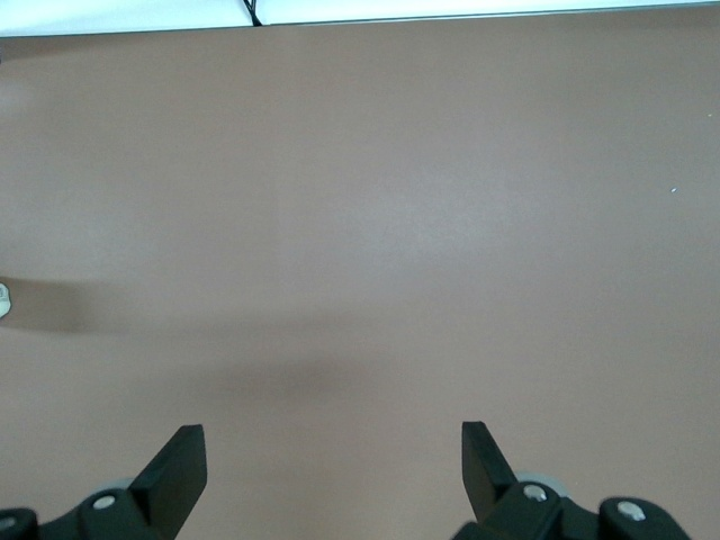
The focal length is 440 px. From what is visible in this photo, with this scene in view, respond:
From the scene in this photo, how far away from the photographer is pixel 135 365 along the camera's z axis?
652mm

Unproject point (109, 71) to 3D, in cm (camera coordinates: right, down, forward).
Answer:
(-37.4, -29.6, 63.7)

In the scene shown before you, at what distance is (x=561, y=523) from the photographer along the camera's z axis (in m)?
0.097

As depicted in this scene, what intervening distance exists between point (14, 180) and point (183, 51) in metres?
0.320

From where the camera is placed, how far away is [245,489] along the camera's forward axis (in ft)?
2.151

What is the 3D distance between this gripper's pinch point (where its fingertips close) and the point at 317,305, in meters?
0.485

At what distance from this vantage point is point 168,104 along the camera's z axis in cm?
63.8

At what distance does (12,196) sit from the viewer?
64.5 cm

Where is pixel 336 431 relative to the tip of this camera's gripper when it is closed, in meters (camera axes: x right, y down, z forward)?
(-0.028, 0.180, 0.488)

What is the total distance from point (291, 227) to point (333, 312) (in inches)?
5.47

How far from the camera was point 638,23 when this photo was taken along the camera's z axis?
623 mm

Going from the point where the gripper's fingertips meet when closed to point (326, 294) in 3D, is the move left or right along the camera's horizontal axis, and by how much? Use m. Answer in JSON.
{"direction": "left", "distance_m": 0.042}

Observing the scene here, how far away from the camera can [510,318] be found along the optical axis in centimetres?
64.3

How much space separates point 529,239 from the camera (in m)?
0.638

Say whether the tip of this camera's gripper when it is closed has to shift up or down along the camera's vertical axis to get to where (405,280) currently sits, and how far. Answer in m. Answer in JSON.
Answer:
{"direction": "up", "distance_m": 0.047}

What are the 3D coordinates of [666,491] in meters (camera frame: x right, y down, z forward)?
(0.456, 0.329, 0.647)

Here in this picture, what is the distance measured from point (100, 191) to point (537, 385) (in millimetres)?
712

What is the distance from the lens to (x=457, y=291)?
64.2 cm

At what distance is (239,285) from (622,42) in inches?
26.08

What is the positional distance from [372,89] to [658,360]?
0.583m

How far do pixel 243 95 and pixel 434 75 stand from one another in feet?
0.922

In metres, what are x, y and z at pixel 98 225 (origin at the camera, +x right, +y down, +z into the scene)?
(-0.395, -0.069, 0.646)
